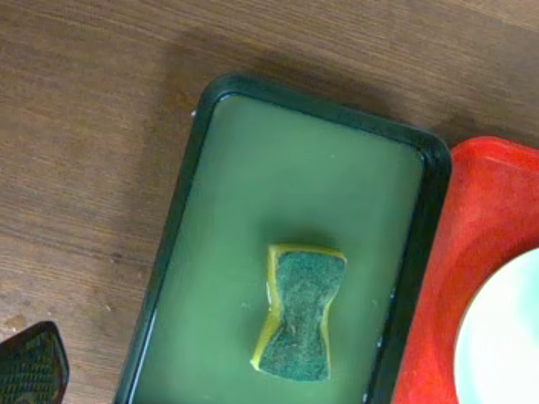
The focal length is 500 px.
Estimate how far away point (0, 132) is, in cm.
35.7
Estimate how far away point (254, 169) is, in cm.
37.8
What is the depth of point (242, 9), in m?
0.390
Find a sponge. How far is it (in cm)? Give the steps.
Pixel: (307, 268)
Edge pixels: (288, 378), (309, 246)
Size in the image = √((309 - 288)² + (378 - 246)²) = 134 px
Physical size ≈ 9.4 cm
Depth = focal length × physical size / size in the image = 500 × 9.4 / 134 = 35.1 cm
